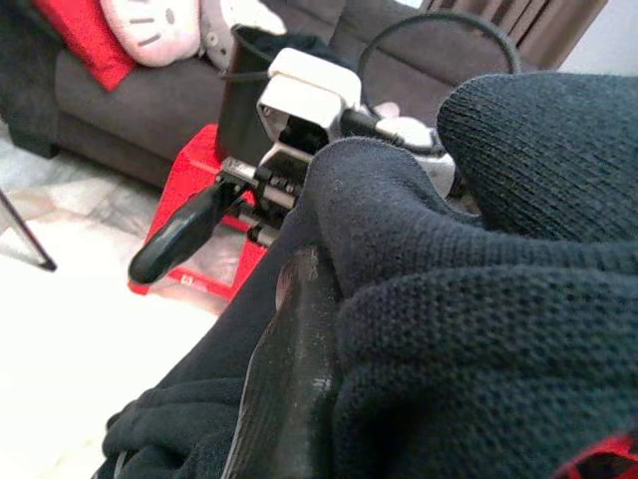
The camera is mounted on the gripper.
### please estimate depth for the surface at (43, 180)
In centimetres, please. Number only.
116.9

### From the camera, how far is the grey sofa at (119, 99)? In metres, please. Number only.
1.061

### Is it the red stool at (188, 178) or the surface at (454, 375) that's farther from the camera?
red stool at (188, 178)

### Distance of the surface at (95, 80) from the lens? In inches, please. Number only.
40.9

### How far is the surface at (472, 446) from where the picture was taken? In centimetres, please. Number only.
6.1

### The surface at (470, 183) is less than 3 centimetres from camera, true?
no

